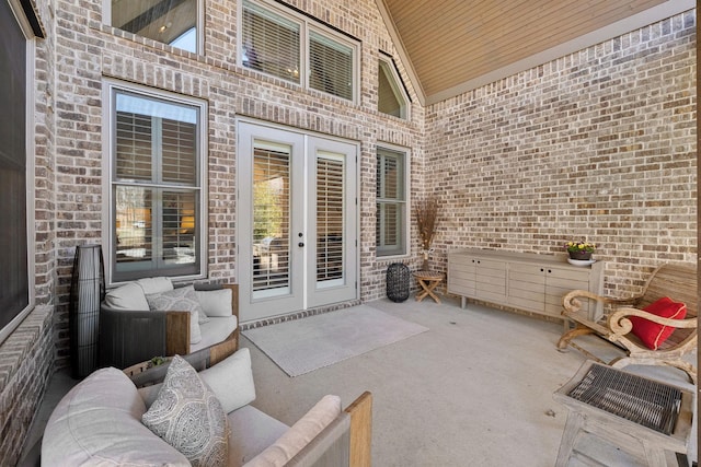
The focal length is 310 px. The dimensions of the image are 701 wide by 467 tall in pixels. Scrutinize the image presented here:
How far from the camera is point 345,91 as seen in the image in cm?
483

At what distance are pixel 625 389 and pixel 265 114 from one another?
4.08 m

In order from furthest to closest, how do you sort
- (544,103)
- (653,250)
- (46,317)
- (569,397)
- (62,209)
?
(544,103) → (653,250) → (62,209) → (46,317) → (569,397)

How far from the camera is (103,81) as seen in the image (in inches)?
115

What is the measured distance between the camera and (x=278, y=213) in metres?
4.12

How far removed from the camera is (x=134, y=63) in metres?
3.01

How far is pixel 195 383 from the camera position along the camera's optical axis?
1.12m

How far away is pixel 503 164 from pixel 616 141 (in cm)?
130

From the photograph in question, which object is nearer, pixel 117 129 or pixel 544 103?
pixel 117 129

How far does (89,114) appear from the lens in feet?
9.28

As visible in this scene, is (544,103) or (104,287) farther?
(544,103)

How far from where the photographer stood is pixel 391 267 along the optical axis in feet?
16.7

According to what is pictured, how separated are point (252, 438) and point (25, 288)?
2036 mm

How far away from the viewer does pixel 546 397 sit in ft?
7.84

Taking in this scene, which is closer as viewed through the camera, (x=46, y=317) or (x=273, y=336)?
(x=46, y=317)

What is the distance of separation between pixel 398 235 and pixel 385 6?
150 inches

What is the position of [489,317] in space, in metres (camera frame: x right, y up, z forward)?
(1.94, -1.18, 4.36)

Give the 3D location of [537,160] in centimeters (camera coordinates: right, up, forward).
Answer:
(259, 102, 431)

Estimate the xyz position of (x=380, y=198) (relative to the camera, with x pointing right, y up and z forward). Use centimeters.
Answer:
(52, 60, 535)

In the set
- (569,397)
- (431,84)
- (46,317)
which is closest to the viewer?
(569,397)

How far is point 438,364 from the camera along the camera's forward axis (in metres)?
2.92

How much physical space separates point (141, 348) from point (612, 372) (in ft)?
10.4

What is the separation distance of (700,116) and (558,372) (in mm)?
2593
